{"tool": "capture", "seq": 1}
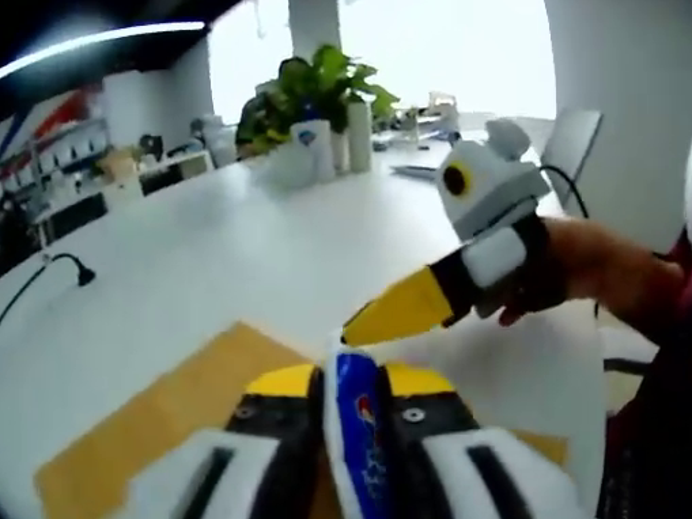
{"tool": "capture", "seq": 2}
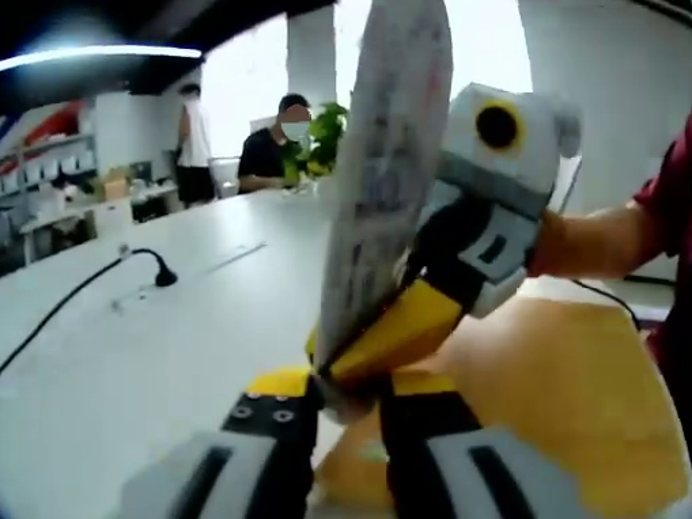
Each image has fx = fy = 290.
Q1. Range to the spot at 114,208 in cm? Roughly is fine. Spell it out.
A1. Two hundred five centimetres

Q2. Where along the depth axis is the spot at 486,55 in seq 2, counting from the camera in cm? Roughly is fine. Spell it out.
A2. One hundred eighty-two centimetres

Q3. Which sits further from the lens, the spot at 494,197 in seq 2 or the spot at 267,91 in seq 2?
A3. The spot at 267,91 in seq 2

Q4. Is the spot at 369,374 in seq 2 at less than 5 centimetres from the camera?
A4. Nope

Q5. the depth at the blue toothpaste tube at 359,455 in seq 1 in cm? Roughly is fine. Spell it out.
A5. Eight centimetres

